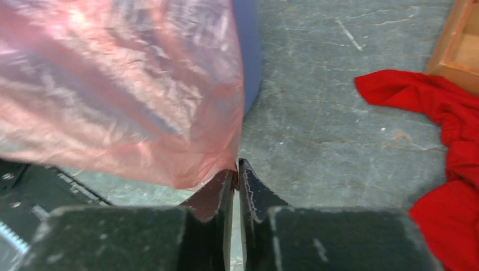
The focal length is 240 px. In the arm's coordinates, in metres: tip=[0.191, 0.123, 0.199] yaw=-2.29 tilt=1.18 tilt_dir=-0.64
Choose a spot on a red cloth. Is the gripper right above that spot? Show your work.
Red cloth: pixel (413, 91)
Spot straight below the gripper: (266, 187)
Gap right in the picture ~ 0.187 m
Gap up in the picture ~ 0.109 m
Picture right, in the arm's axes = (cos(yaw), sin(yaw)) = (cos(-2.29), sin(-2.29)) = (-0.659, -0.752)
Picture up, in the arm's axes = (-sin(yaw), cos(yaw)) = (0.752, -0.659)
Move = gap right * picture right + gap up * picture up = 0.187 * (-0.659, -0.752) + 0.109 * (0.752, -0.659) = (-0.041, -0.212) m
New position = tip + move = (0.191, 0.123) + (-0.041, -0.212) = (0.150, -0.089) m
Distance to move = sqrt((-0.041)**2 + (-0.212)**2) = 0.216 m
Lined up (within 0.02 m)? 0.216 >= 0.02, so no
